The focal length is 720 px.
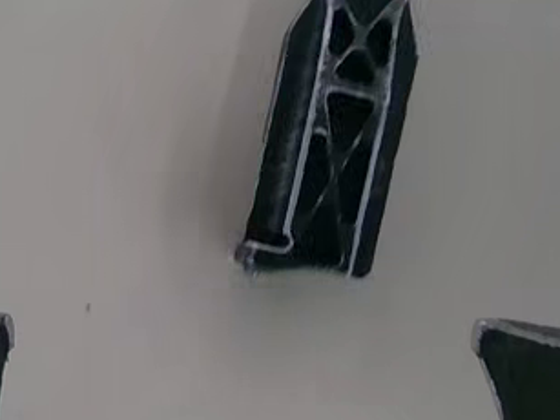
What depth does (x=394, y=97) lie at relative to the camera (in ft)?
0.497

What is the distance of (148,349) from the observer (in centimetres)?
15.7

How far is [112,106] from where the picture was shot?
15.8 cm

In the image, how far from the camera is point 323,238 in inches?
5.73

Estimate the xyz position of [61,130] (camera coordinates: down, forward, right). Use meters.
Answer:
(-0.018, 0.157, -0.048)

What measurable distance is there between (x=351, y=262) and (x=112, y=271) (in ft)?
0.171

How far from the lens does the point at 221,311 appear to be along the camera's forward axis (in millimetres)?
159

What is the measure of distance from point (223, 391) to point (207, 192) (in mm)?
44

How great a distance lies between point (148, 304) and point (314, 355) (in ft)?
0.125

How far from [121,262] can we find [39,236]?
0.019 meters

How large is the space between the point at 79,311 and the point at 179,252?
0.026 metres

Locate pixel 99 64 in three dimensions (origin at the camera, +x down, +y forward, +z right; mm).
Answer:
(-32, 158, -40)

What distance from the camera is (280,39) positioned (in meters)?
0.160

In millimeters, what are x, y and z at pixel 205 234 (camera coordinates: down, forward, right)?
(5, 159, -16)

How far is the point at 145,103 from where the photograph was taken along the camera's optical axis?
15.8cm

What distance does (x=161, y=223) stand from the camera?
158 mm

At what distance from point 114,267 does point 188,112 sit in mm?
38

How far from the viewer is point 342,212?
0.481 feet
